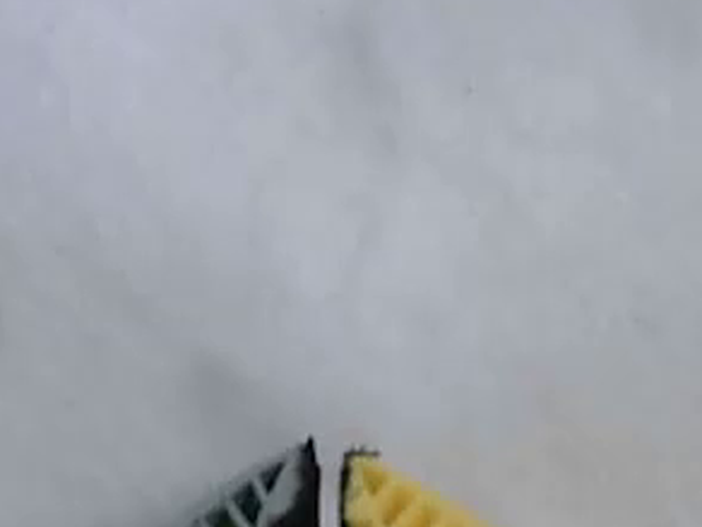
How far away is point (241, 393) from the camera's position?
0.145 metres

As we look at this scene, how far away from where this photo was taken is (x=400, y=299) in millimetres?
142

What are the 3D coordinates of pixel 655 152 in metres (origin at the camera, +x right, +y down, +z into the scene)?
(0.039, -0.014, 0.138)

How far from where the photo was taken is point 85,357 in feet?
0.482

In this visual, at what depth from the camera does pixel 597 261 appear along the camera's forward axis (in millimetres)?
139

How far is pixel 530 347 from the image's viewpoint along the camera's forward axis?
140 mm

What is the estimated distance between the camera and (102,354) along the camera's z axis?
14.7cm

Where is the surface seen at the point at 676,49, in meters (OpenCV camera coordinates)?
(0.041, -0.027, 0.137)

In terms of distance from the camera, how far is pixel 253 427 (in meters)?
0.144

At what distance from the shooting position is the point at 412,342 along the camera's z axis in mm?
142

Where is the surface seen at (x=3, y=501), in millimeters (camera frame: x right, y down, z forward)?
(-47, 32, 149)

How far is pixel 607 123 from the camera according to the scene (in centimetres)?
13.8

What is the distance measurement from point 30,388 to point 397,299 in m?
0.051
